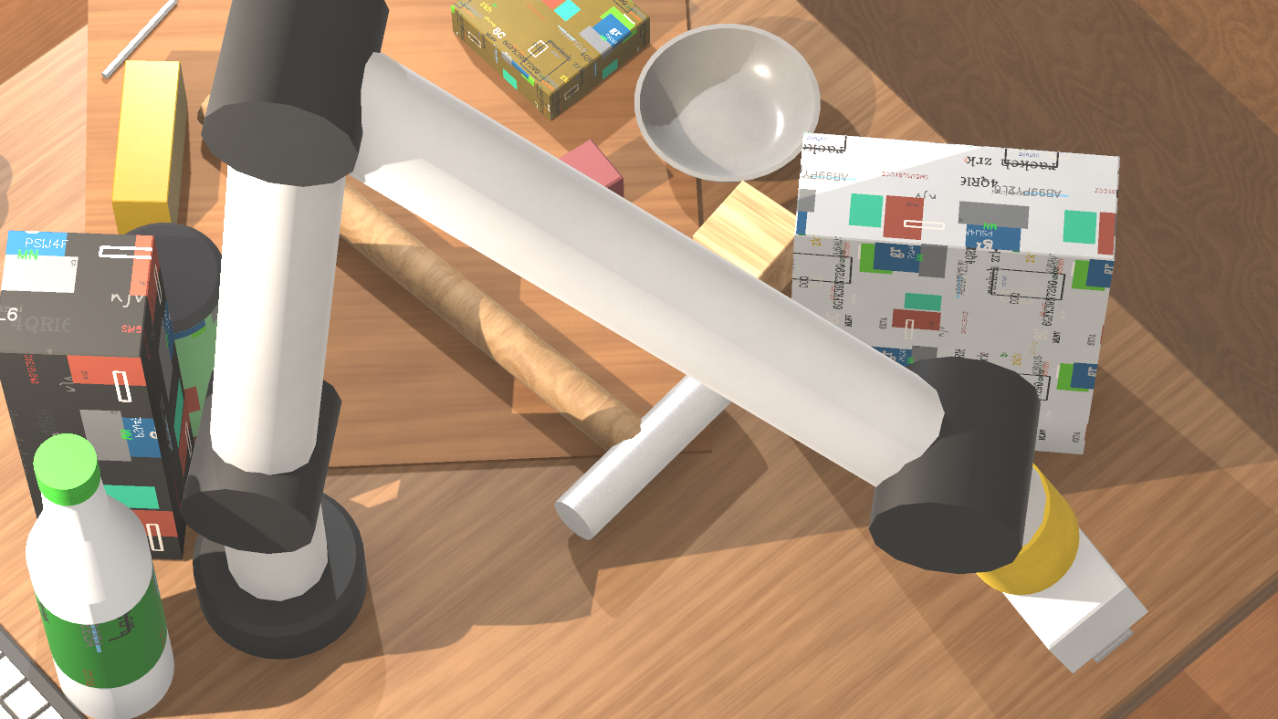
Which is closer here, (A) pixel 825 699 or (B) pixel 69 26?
(A) pixel 825 699

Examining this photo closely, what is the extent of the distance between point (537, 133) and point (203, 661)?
36.0 centimetres

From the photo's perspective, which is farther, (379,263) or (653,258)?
(379,263)

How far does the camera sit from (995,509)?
2.04 metres

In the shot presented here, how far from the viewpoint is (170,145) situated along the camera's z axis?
2.53 meters

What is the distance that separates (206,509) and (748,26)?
468 mm

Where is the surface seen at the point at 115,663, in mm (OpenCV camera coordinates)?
(-262, 153, 2359)

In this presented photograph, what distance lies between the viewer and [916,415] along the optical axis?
2.05m

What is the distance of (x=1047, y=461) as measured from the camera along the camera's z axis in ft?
8.15

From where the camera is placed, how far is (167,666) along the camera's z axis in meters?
2.41

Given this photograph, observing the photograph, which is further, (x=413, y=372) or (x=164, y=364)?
(x=413, y=372)

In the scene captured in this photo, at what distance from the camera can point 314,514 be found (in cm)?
230.6

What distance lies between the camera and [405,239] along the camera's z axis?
252.2cm

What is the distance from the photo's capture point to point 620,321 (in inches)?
79.94

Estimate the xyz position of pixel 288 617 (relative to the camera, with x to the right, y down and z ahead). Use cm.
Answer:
(-17.9, 13.2, 240.6)

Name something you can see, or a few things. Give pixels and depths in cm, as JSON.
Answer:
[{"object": "hammer", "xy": [539, 370], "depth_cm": 248.3}, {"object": "block", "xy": [150, 144], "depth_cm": 252.7}]

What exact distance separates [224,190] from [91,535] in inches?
13.78

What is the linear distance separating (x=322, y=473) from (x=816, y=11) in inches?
38.47
